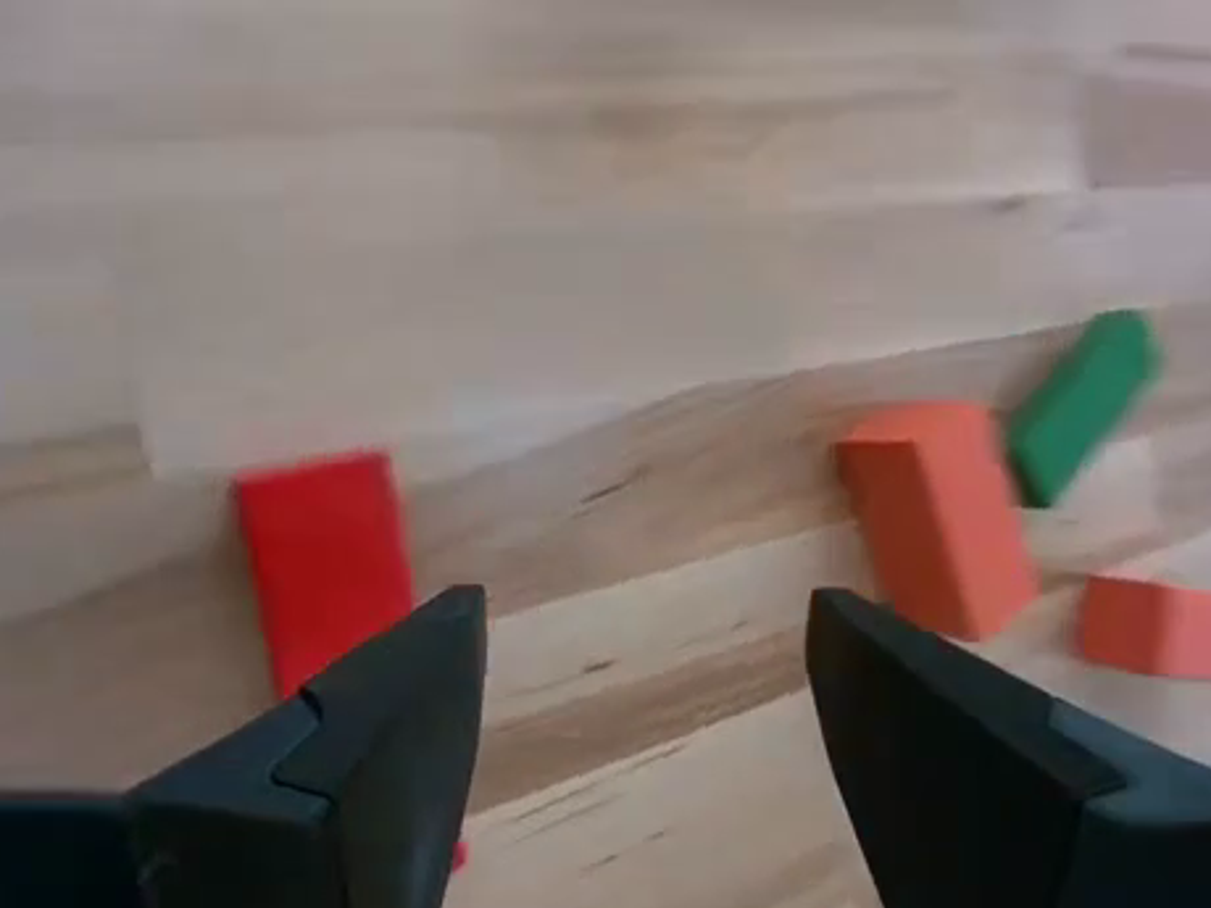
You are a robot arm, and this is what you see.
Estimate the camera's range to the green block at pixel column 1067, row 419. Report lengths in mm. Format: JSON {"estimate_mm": 263}
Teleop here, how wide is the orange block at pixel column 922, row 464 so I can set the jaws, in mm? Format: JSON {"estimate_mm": 40}
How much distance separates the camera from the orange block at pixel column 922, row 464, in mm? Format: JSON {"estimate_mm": 216}
